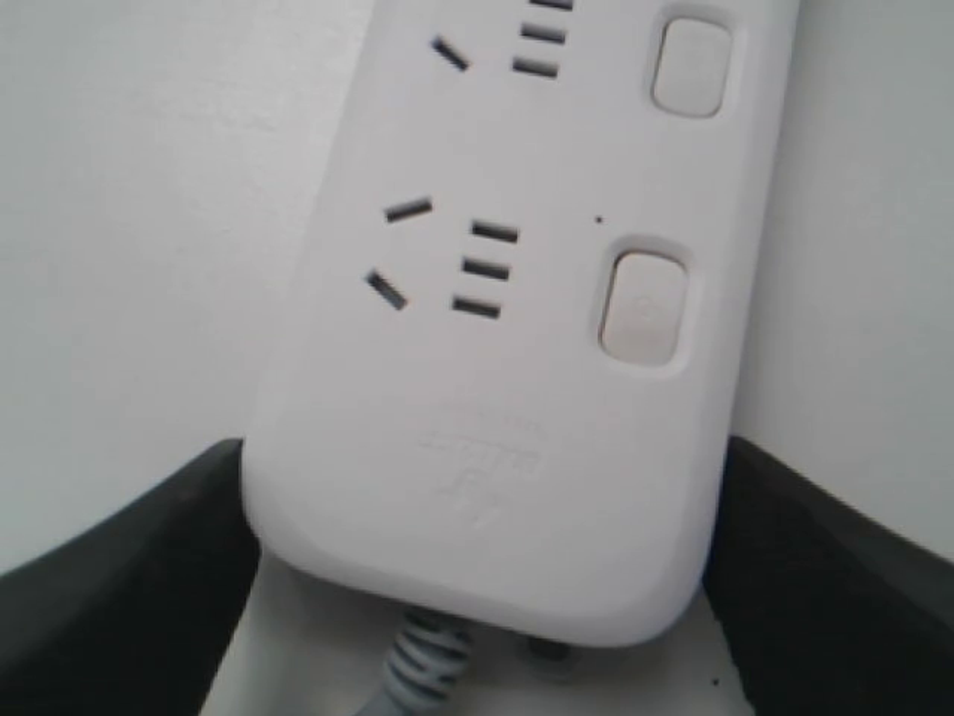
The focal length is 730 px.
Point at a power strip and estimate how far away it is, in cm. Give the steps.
Position in the image: (488, 433)
Edge pixels: (302, 258), (742, 331)
Size in the image = sqrt((742 - 302)**2 + (331 - 258)**2) = 446 px
Actual size ~ 6.9 cm
Distance = focal length * actual size / size in the image = 730 * 6.9 / 446 = 11.3 cm
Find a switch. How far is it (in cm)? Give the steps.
Position in the image: (647, 287)
Edge pixels: (634, 363), (653, 254)
Size in the image = sqrt((653 - 634)**2 + (363 - 254)**2) = 111 px
Actual size ~ 1.8 cm
Distance = focal length * actual size / size in the image = 730 * 1.8 / 111 = 11.8 cm
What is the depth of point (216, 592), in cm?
10.6
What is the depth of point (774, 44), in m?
0.126
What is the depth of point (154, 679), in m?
0.087
